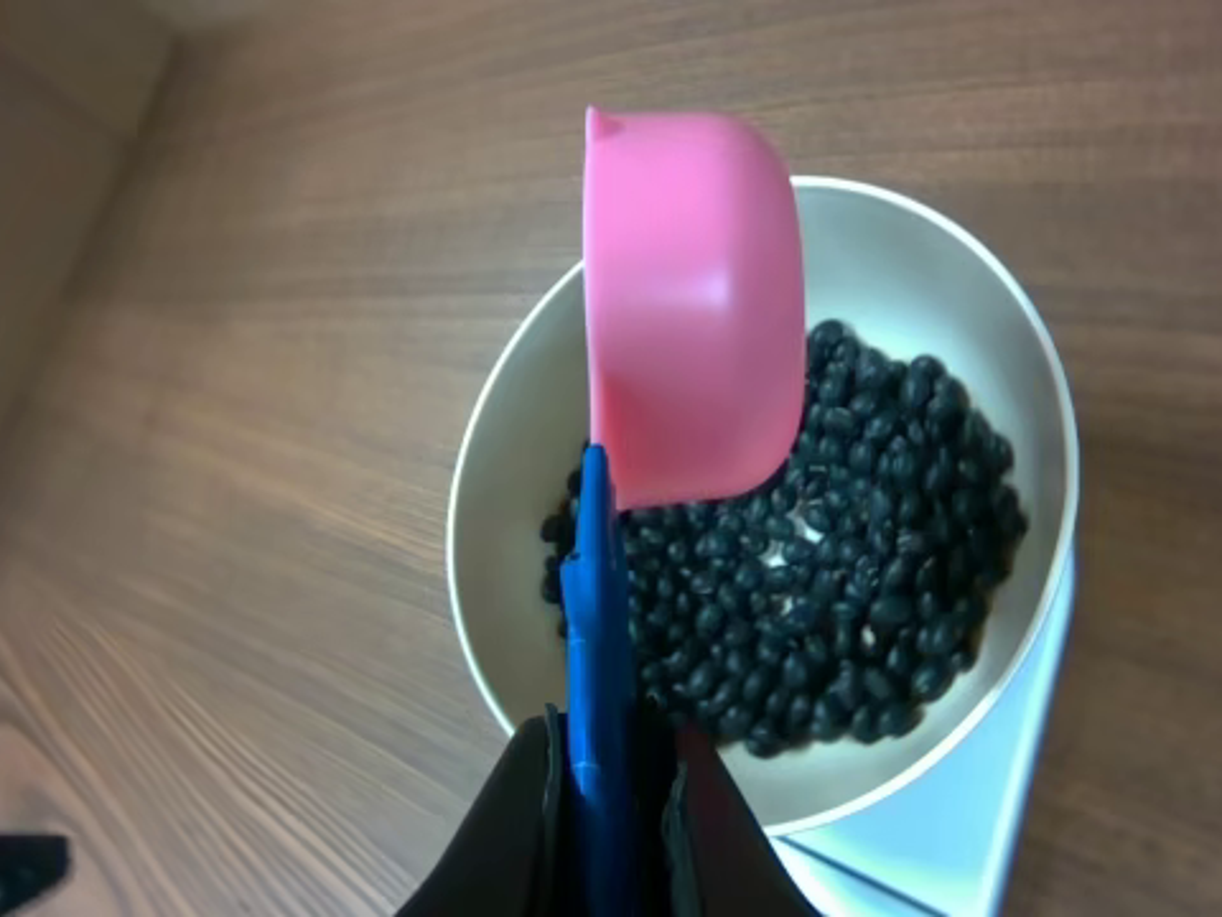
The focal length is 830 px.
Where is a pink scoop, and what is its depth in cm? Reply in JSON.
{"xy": [691, 233], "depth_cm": 12.4}
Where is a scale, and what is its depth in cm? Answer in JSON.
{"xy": [912, 857], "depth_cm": 22.6}
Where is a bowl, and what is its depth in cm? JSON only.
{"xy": [907, 278], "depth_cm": 22.0}
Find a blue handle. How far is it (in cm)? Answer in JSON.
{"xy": [594, 569], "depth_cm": 9.2}
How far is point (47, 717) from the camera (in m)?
0.548
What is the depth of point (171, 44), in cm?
77.2
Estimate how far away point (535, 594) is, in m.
0.259
